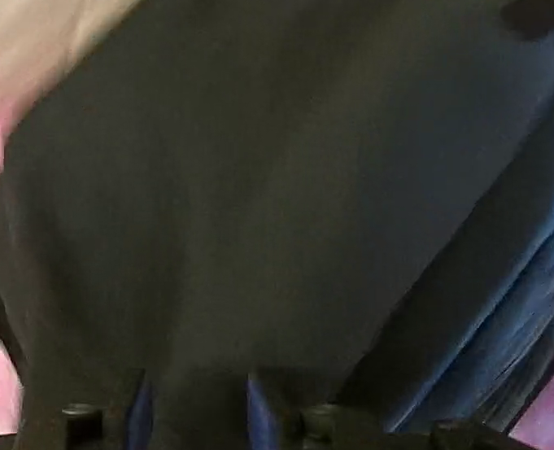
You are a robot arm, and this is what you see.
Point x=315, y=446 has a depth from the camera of 9 centimeters.
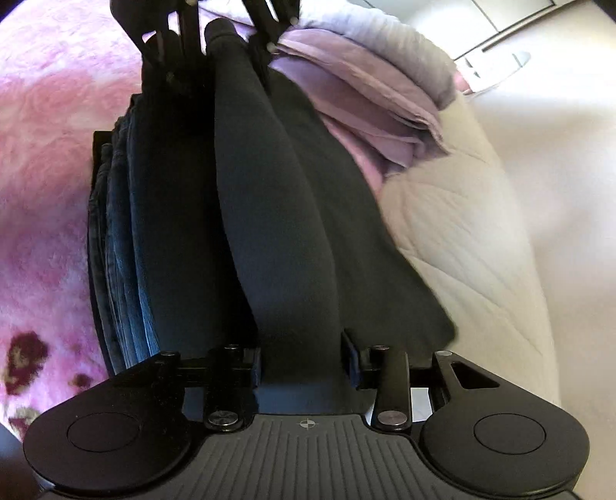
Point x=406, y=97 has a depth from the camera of 49 centimeters.
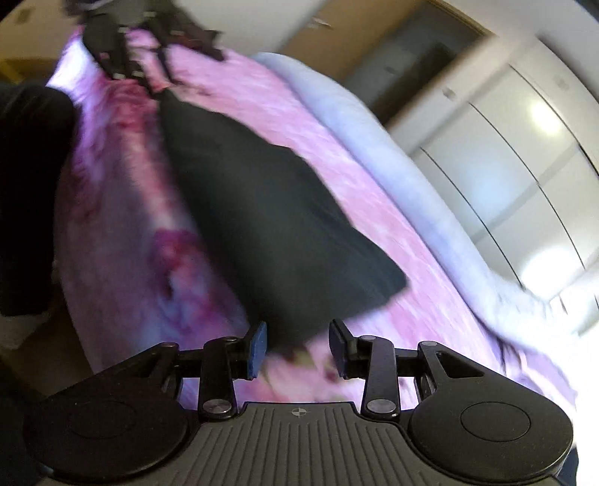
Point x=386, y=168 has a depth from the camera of 82 centimeters.
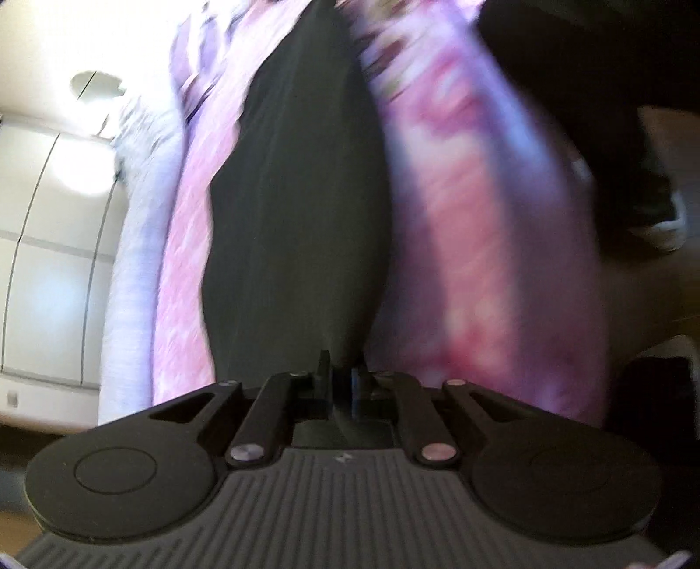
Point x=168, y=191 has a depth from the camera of 78 centimeters.
